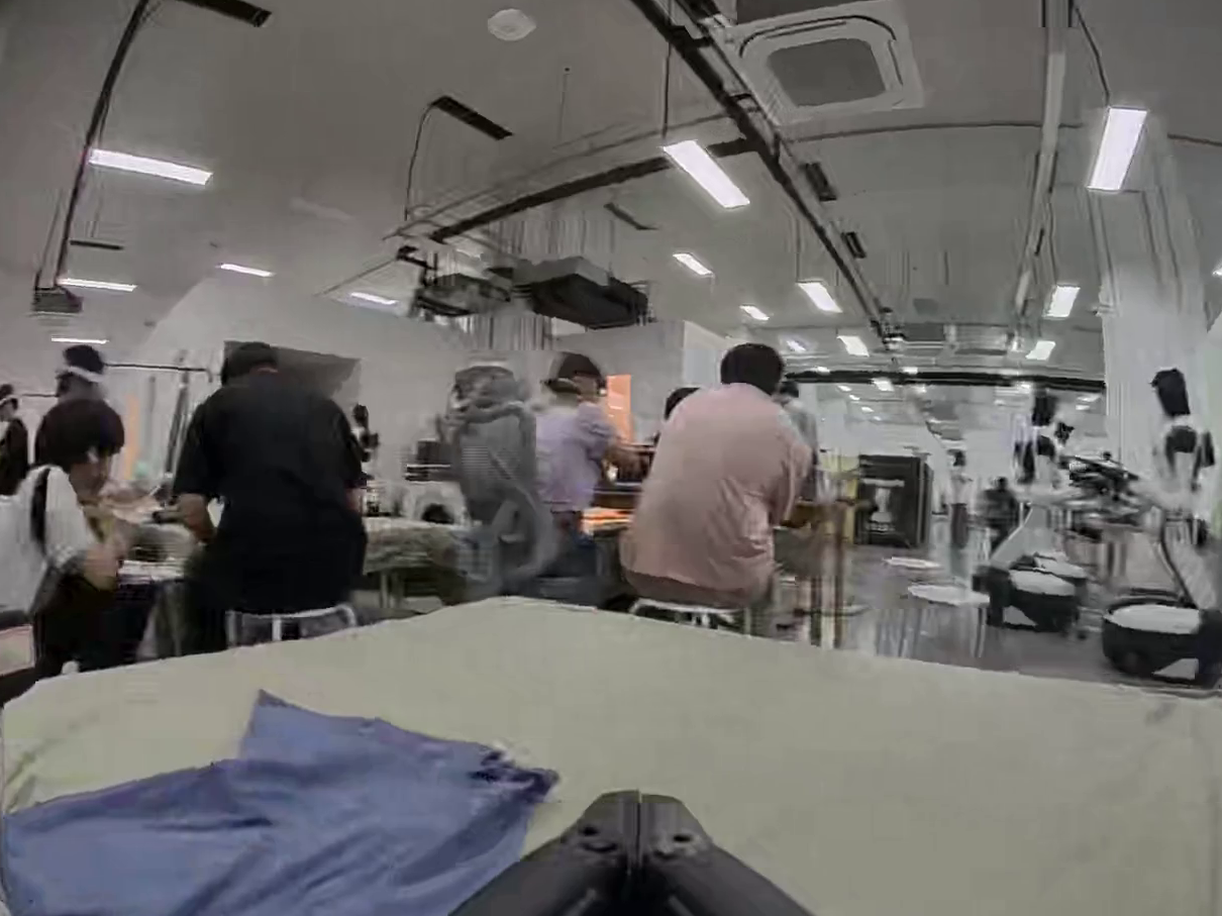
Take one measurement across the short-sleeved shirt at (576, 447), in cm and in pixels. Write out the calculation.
Real span: about 39.1 cm
Edges: (576, 404), (576, 512)
Span in the image = 512 - 404 = 108 px
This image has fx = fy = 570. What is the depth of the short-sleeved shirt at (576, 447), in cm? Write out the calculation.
Distance from the camera = focal length * real span / span in the image = 570 * 39.1 / 108 = 206.4 cm
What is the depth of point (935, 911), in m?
0.335
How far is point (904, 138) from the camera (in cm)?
490.6
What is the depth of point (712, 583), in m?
1.508
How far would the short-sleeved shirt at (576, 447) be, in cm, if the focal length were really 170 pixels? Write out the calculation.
Distance from the camera = focal length * real span / span in the image = 170 * 39.1 / 108 = 61.5 cm
